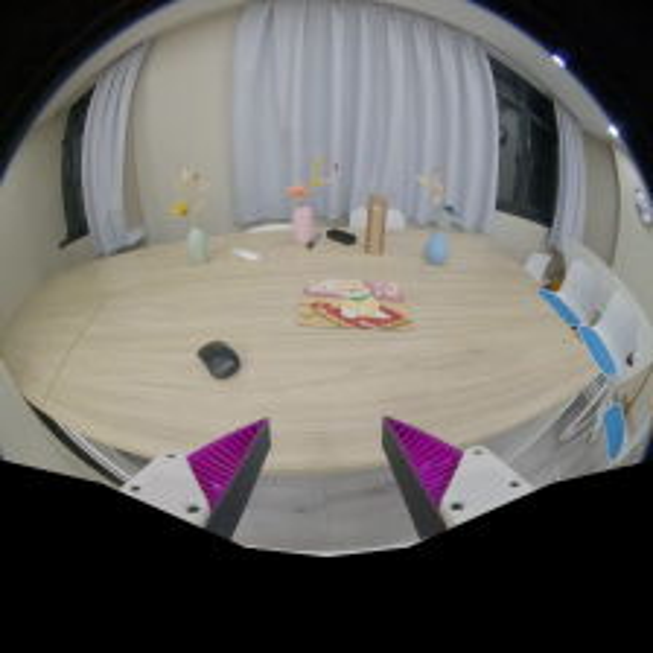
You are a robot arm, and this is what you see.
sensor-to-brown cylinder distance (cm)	78.8
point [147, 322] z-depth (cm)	54.8
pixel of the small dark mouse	[220, 360]
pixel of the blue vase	[438, 249]
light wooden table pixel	[322, 395]
